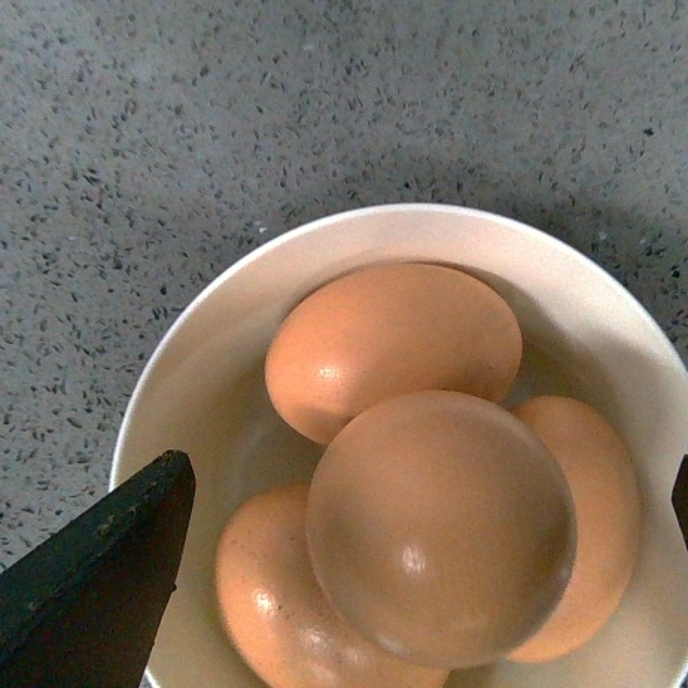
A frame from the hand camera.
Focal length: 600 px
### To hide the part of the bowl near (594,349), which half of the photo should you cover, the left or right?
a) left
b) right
b

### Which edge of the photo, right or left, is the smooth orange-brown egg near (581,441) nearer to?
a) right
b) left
a

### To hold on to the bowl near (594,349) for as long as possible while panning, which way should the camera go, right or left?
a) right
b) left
a

